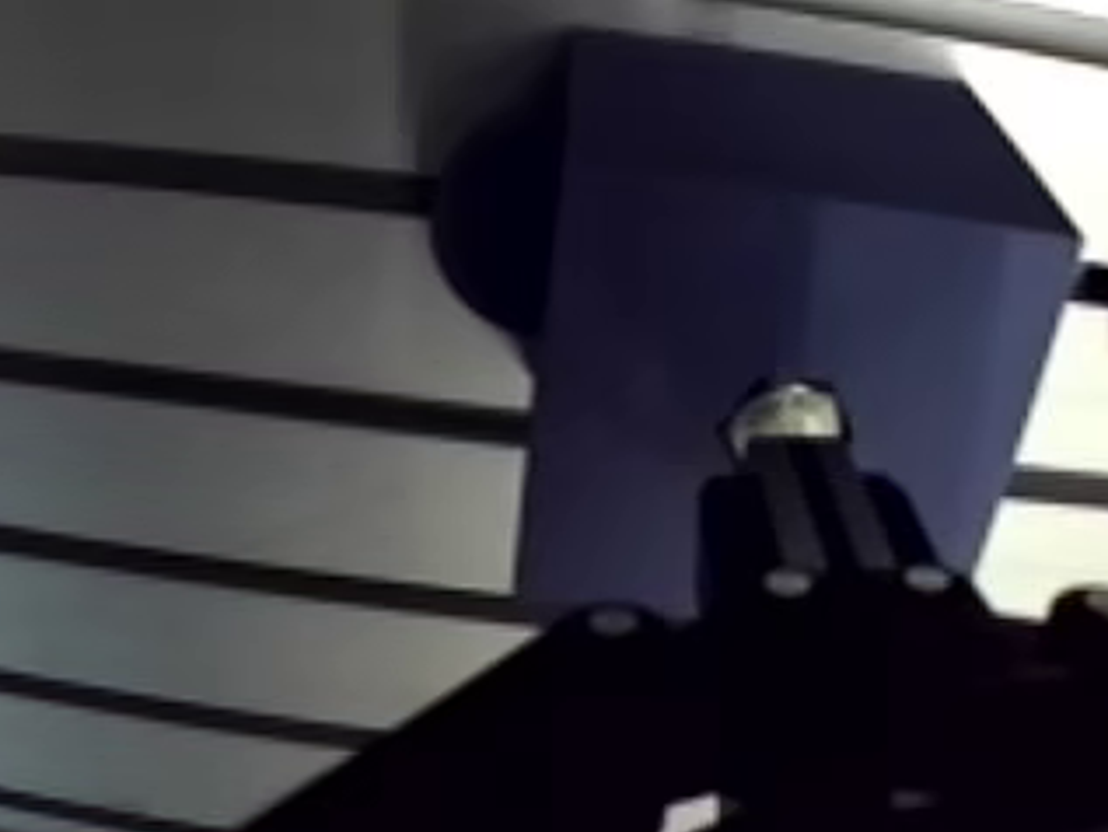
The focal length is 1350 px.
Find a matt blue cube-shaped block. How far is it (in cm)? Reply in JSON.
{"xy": [816, 235], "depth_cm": 18.1}
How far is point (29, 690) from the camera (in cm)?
33.1
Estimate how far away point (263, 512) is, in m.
0.295
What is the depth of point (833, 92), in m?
0.219
